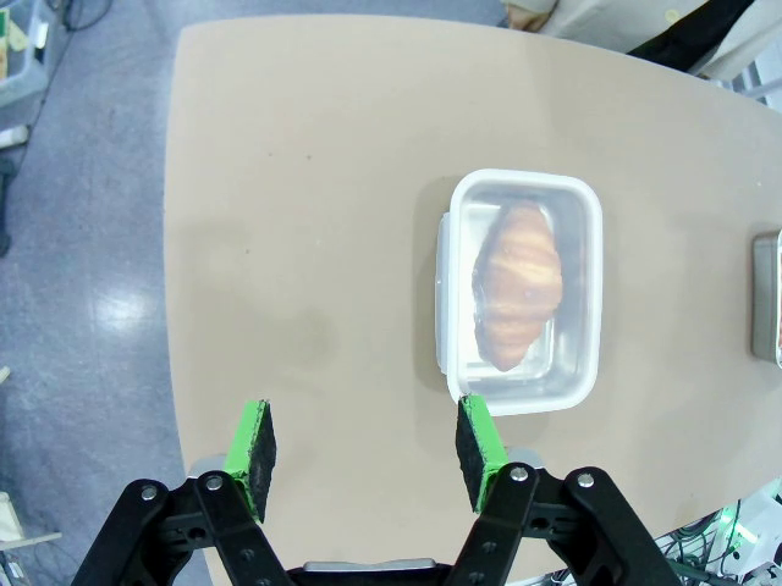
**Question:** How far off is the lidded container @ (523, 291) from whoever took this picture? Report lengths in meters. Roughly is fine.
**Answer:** 0.38 m.

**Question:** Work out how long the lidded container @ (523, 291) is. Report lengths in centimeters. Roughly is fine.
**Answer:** 21 cm.

